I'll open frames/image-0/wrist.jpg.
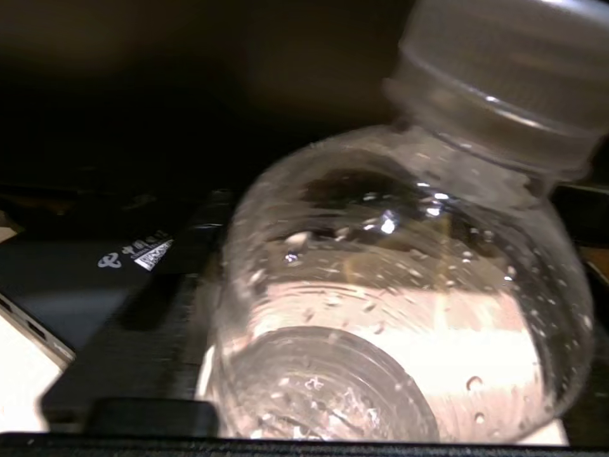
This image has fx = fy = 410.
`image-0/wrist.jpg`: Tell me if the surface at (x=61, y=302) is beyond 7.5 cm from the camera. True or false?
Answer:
true
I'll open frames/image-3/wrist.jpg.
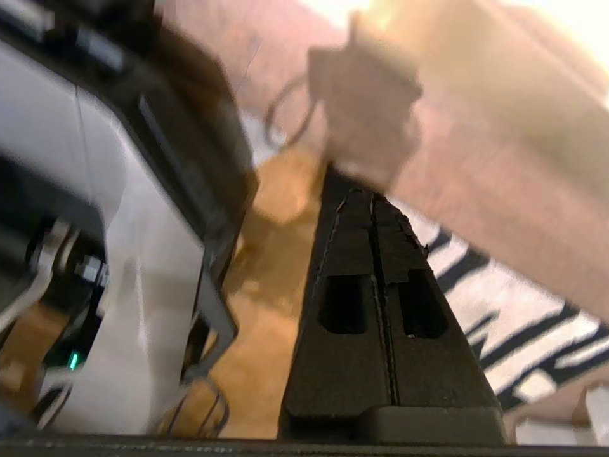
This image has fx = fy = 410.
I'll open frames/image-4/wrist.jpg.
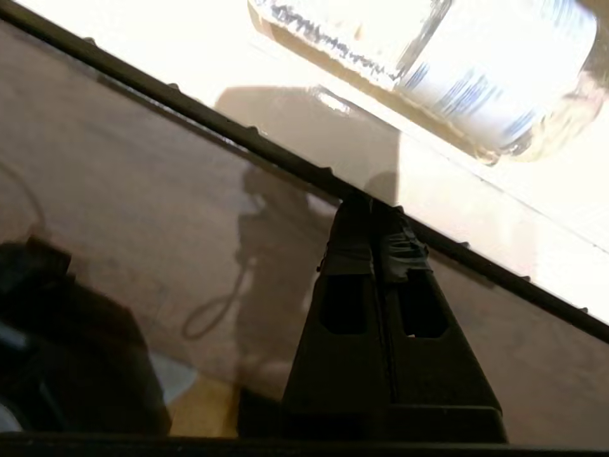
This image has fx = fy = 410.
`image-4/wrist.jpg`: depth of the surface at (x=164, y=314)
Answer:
Roughly 56.4 cm.
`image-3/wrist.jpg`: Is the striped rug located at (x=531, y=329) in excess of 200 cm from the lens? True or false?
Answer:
false
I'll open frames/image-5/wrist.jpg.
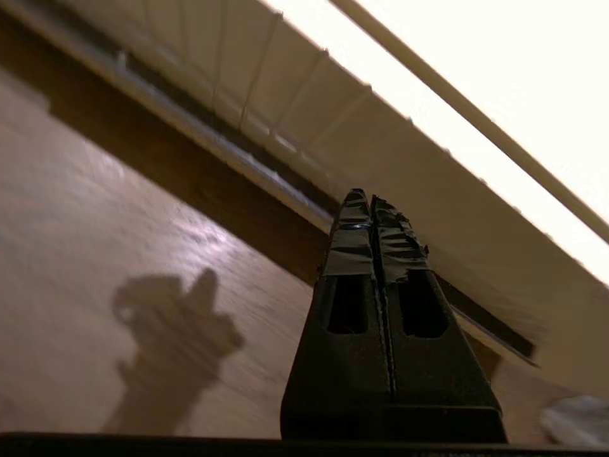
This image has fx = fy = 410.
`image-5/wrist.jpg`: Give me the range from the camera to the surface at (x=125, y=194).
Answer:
I'd say 52.9 cm.
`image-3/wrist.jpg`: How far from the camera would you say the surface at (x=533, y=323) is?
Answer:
About 65.7 cm from the camera.
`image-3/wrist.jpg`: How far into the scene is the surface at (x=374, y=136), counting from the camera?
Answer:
Roughly 52.9 cm from the viewpoint.
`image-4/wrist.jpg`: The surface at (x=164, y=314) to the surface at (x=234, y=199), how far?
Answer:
roughly 18.4 cm
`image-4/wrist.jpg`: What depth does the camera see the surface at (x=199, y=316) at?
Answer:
It's roughly 56.4 cm from the lens.
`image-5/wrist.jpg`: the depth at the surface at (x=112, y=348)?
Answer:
Roughly 51.1 cm.
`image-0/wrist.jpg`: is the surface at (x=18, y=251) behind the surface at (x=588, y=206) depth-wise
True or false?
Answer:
false
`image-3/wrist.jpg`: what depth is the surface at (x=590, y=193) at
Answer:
The surface at (x=590, y=193) sits about 51.5 cm away.
